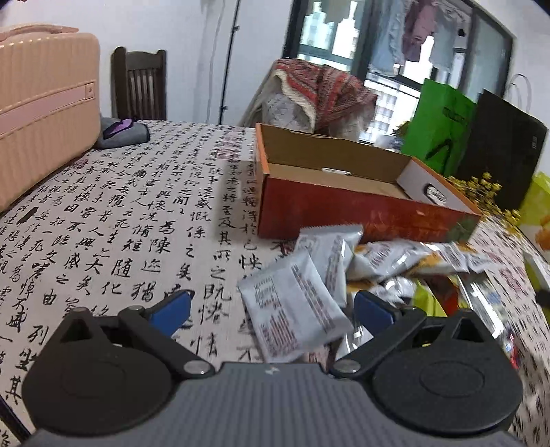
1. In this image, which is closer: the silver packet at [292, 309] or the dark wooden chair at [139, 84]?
The silver packet
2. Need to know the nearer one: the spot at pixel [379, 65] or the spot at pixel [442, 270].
The spot at pixel [442, 270]
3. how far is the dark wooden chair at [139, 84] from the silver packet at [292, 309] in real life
97.2 cm
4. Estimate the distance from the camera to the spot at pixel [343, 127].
119.9 cm
